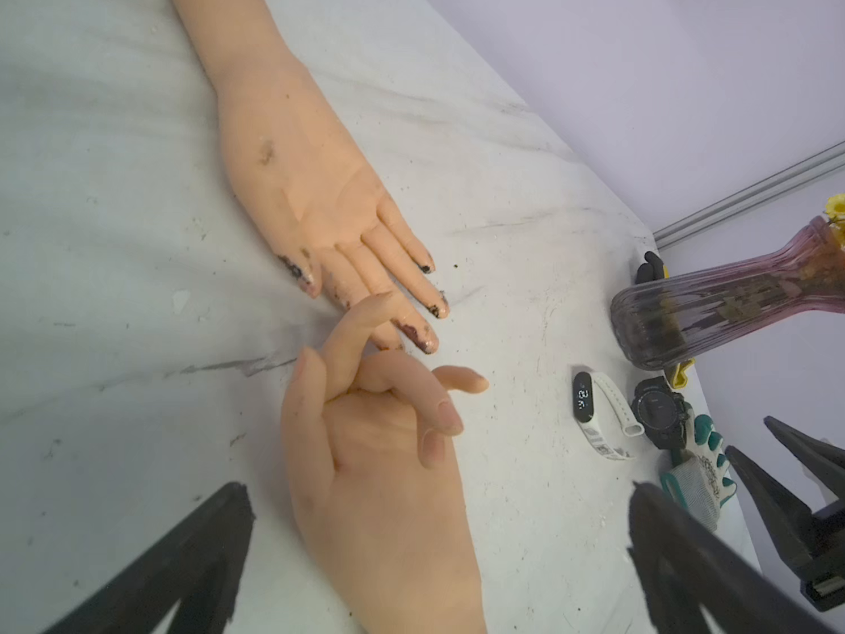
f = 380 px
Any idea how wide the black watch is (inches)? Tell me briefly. Looks like 1.9in.
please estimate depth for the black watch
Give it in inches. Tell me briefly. Close to 16.4in.
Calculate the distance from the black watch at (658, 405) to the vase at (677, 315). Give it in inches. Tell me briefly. Somewhere around 4.1in.
